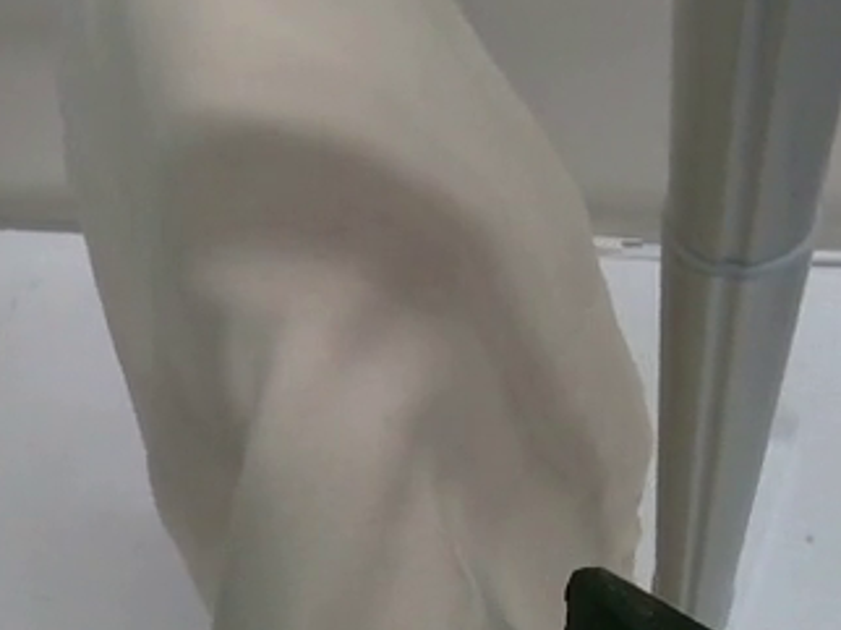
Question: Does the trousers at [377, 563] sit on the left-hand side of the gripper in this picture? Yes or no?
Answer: no

